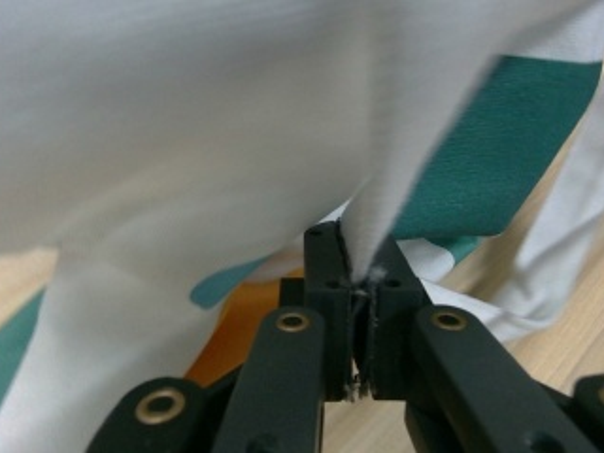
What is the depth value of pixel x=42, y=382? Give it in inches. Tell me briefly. Pixel x=42, y=382 appears at a camera distance of 4.7 inches.
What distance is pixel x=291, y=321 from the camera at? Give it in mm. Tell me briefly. Measured from the camera, pixel x=291, y=321 is 72 millimeters away.
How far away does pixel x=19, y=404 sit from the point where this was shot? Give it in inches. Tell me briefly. Pixel x=19, y=404 appears at a camera distance of 4.4 inches.
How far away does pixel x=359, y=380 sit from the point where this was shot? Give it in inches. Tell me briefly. The z-distance from the camera to pixel x=359, y=380 is 3.2 inches.
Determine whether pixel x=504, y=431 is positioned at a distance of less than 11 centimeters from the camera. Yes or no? yes
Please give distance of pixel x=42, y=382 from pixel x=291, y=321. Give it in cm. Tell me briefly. Pixel x=42, y=382 and pixel x=291, y=321 sit about 9.0 centimeters from each other.
